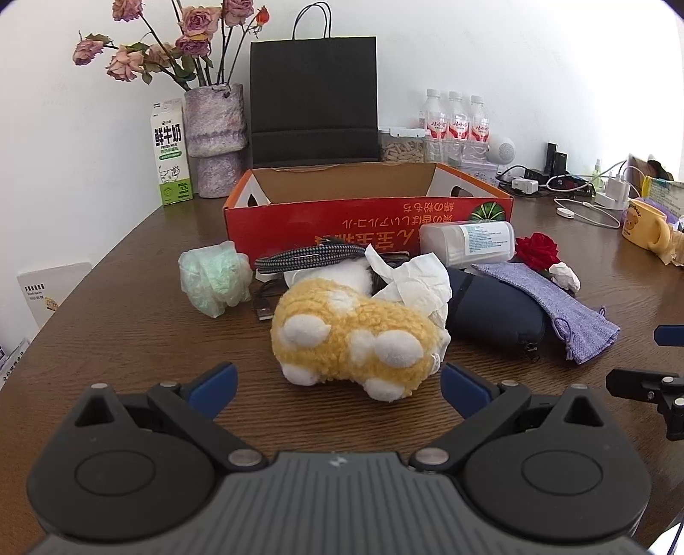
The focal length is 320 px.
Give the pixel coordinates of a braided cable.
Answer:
(308, 256)

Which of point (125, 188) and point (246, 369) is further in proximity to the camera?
point (125, 188)

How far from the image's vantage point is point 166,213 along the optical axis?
0.561m

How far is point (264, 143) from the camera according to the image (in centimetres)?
58.6

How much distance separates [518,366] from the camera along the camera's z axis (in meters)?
0.204

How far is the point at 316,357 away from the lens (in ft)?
0.574

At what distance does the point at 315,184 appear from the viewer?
20.37 inches

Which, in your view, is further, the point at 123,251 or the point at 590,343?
the point at 123,251

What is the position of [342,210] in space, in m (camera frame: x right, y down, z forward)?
(0.003, -0.075, 0.313)

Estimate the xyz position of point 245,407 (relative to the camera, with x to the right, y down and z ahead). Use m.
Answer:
(-0.059, 0.076, 0.184)

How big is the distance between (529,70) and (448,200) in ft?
2.402

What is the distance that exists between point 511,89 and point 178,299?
0.919 m

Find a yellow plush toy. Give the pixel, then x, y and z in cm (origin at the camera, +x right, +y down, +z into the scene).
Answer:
(355, 337), at (0.8, 2.8, 17.2)

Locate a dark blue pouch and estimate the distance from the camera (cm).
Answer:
[492, 311], 21.7 cm

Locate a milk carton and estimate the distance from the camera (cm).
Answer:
(171, 153), 57.3 cm

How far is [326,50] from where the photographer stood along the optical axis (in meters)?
0.507

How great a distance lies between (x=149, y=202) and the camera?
0.704 m

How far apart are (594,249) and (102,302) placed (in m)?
0.686

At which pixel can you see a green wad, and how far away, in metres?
[214, 278], 0.235 metres

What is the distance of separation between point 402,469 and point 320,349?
0.121m

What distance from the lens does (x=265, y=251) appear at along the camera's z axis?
1.062 feet

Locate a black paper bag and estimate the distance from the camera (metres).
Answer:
[314, 98], 0.554 metres

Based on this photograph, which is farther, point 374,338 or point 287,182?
point 287,182
